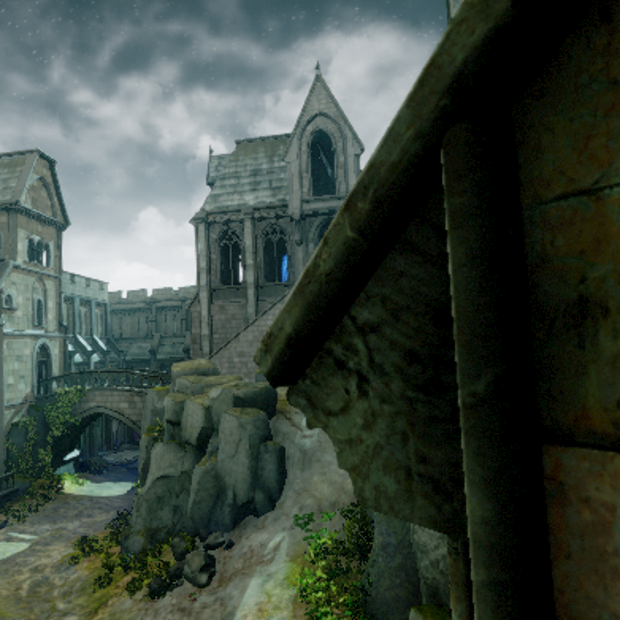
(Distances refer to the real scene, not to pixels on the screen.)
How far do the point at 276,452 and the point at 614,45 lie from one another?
62.3ft

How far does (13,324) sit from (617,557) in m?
36.2

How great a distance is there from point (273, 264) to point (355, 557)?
29.2 meters

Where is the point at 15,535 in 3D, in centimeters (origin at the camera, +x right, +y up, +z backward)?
(-1487, -1134, -2350)

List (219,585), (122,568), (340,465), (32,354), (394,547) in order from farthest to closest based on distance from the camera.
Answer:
(32,354) → (122,568) → (219,585) → (394,547) → (340,465)

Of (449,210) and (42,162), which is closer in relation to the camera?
(449,210)

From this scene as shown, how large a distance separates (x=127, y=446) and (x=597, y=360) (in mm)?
51995

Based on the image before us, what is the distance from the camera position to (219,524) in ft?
60.7

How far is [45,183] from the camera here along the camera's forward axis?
35103 mm

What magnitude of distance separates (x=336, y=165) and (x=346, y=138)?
5.99 feet

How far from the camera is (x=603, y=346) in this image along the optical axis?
68cm

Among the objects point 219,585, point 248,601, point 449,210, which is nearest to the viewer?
point 449,210

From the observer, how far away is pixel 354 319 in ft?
3.10

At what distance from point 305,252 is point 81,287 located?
75.0 ft

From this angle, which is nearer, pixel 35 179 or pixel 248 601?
pixel 248 601

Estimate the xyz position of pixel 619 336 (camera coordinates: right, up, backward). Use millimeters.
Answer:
(360, -32, -666)

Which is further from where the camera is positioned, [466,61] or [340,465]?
[340,465]

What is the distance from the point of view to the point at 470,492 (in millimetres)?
733

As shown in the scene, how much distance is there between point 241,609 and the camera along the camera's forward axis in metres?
14.6

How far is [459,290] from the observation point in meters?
0.75

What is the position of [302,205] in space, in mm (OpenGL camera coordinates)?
(-778, 7018, -34396)

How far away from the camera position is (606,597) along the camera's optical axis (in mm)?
672

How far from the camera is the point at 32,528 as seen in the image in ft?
80.1
